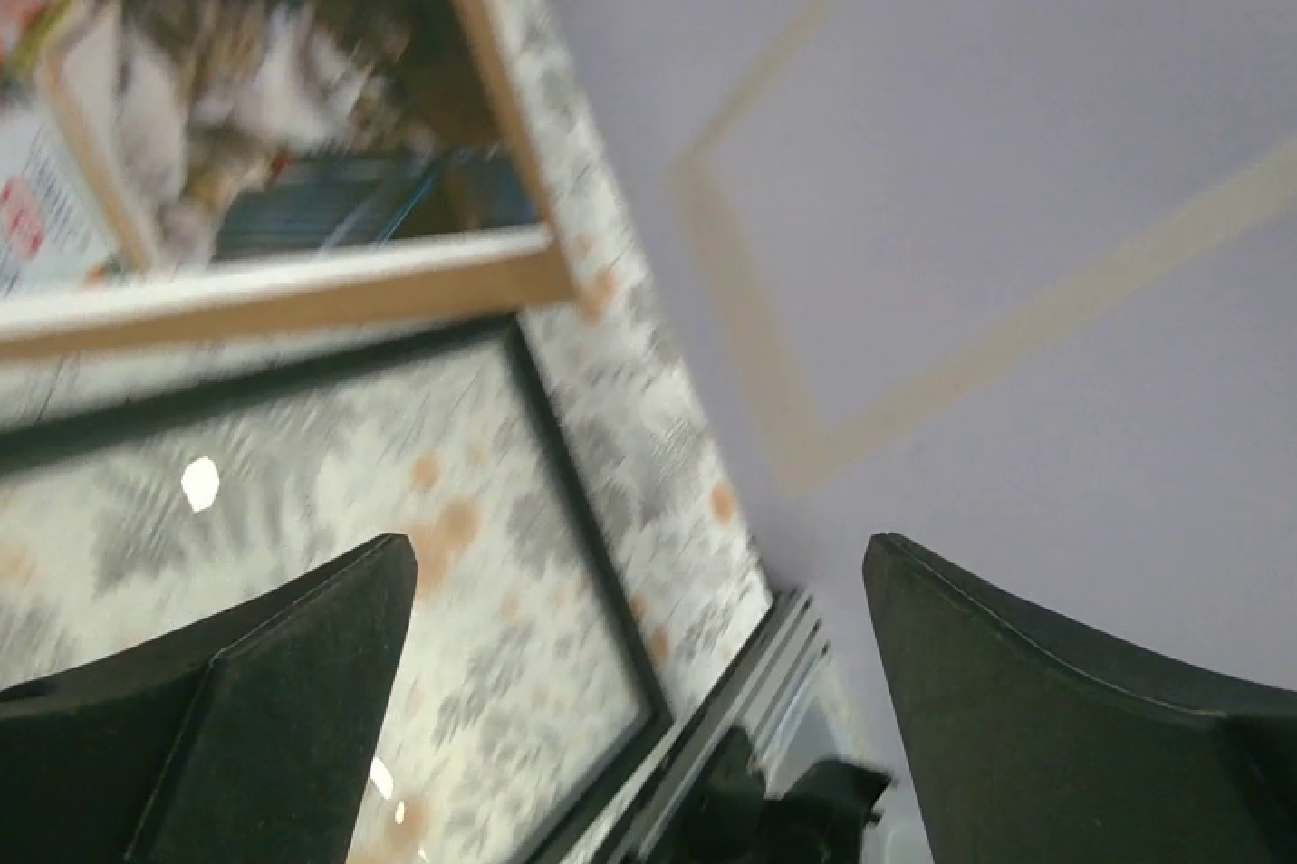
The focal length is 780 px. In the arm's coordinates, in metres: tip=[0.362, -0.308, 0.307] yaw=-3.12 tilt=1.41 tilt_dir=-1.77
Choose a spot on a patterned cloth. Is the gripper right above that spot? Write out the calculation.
Patterned cloth: at (8, 607)
Where the gripper would land: (57, 670)
Offset right in the image ≈ -0.023 m
Offset up in the image ≈ 0.021 m
Image right, in the arm's axes = (cos(yaw), sin(yaw)) = (cos(-3.12), sin(-3.12)) = (-1.000, -0.022)
Image up, in the arm's axes = (-sin(yaw), cos(yaw)) = (0.022, -1.000)
Move = offset right * image right + offset up * image up = -0.023 * (-1.000, -0.022) + 0.021 * (0.022, -1.000) = (0.023, -0.020) m
New position = tip + move = (0.362, -0.308) + (0.023, -0.020) = (0.385, -0.328) m
Distance to move = sqrt(0.023^2 + (-0.020)^2) = 0.030 m
Lined up (within 0.02 m)? 0.030 >= 0.02, so no
